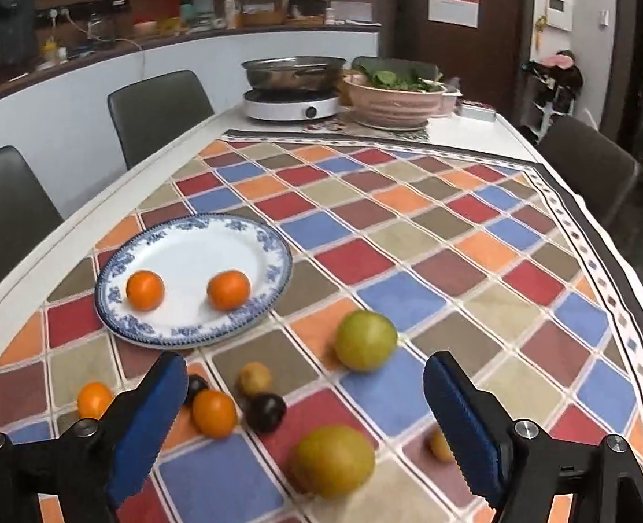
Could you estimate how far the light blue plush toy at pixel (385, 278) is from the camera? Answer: No light blue plush toy in this image.
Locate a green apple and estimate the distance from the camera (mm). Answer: (366, 341), 256 mm
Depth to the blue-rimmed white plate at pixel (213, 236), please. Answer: About 422 mm.
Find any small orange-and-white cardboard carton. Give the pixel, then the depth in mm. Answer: Not in view.
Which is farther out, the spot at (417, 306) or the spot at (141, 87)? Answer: The spot at (141, 87).
